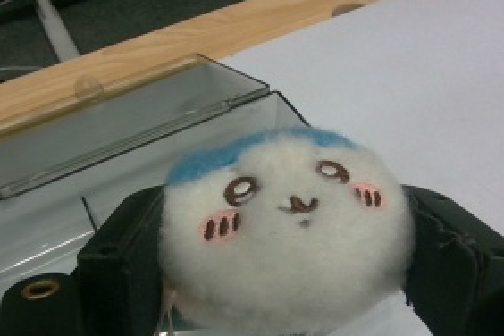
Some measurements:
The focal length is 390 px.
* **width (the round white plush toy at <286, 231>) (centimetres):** 5.2
